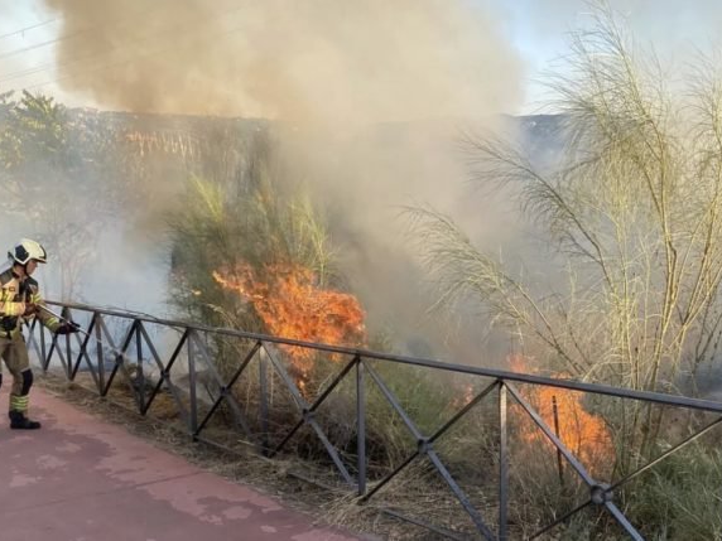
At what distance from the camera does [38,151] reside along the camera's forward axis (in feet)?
45.2

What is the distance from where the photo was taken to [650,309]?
3.54 metres

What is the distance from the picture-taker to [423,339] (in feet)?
19.5

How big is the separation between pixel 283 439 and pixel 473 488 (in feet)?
3.74

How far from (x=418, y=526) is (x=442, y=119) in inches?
204

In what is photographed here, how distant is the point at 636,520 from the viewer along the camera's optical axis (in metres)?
2.97

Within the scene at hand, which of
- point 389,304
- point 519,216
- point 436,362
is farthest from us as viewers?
point 389,304

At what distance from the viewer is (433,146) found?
23.7 feet

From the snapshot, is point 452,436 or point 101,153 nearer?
point 452,436

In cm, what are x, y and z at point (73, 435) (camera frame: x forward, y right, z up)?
(457, -197, -114)

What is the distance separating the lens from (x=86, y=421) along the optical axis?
4.95m

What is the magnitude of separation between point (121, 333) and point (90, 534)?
13.8ft

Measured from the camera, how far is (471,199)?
20.5ft

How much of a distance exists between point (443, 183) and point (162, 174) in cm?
327

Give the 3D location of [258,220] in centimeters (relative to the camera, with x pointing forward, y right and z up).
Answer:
(558, -87, 43)

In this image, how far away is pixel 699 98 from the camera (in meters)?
3.33

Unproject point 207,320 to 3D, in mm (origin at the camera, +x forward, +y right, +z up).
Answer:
(5600, -1297, -428)

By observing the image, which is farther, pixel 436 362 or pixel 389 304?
pixel 389 304

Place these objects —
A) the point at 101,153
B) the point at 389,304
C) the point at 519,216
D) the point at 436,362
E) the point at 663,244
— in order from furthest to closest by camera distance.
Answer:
the point at 101,153 > the point at 389,304 > the point at 519,216 > the point at 663,244 > the point at 436,362

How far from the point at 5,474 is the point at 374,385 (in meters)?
2.17

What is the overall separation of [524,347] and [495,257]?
649 millimetres

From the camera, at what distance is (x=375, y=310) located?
20.9 ft

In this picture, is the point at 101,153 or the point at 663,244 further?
the point at 101,153
